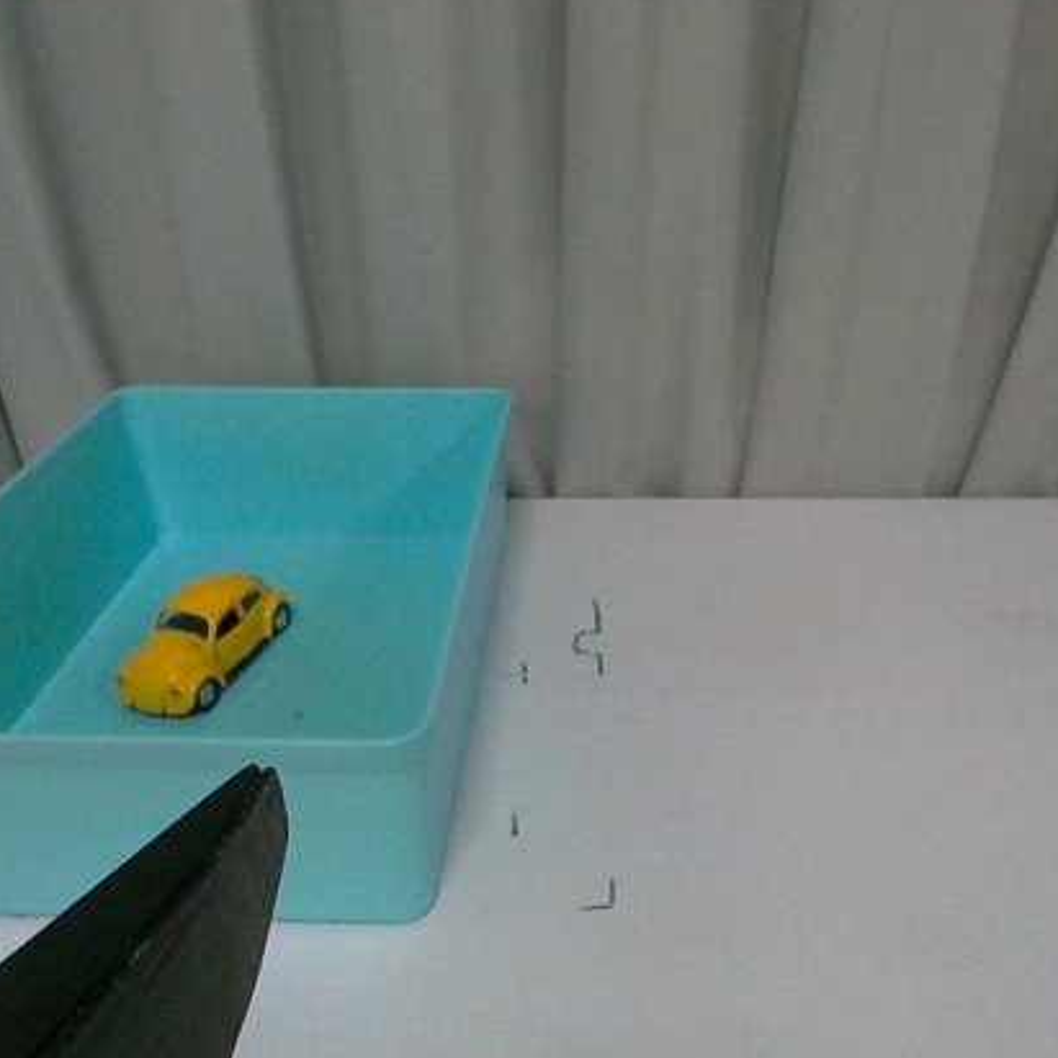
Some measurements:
the toy at (217, 619) span across (meters) = 0.046
viewer distance to the toy at (217, 619) (meters) = 0.499
